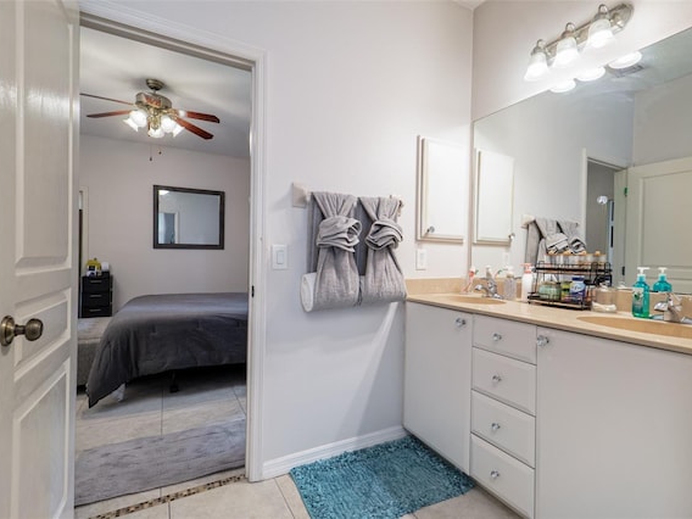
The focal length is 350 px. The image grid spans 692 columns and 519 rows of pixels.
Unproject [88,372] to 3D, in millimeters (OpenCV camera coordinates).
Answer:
(-1930, 846, 2731)

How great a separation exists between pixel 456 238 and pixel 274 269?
3.83 feet

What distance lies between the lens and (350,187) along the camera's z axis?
1882 mm

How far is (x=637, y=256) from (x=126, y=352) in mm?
3128

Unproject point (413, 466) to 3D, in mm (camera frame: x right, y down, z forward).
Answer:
(348, 1054, 1777)

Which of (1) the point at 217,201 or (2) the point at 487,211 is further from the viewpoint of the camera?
(1) the point at 217,201

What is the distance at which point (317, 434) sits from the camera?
1.83 meters

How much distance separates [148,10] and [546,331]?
2.00 m

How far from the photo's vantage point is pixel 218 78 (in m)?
2.89

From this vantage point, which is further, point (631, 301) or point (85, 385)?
point (85, 385)

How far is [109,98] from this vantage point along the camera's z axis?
3.37 meters

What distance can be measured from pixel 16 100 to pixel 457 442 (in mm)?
1920

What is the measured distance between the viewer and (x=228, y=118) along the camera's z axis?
3773 mm

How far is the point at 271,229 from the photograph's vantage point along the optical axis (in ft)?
5.55

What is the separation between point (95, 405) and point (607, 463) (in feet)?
9.77

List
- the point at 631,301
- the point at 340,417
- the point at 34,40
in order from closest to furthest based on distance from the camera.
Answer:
the point at 34,40 < the point at 631,301 < the point at 340,417

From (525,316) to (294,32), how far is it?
5.51 ft

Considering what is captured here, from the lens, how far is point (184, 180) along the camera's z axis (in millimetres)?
4845

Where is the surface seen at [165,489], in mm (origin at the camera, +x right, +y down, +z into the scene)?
(-825, 1051, 1647)

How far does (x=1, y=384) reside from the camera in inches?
31.7

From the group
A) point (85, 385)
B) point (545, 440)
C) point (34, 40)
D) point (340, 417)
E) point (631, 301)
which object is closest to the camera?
point (34, 40)

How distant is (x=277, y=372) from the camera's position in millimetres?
1723
